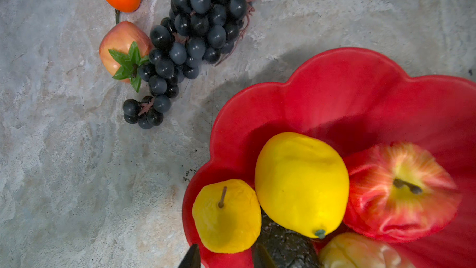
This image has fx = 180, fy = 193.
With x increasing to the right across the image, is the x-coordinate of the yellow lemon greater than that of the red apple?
no
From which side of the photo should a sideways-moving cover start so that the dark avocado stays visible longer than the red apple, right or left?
right
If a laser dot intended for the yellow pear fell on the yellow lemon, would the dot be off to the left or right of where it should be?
right
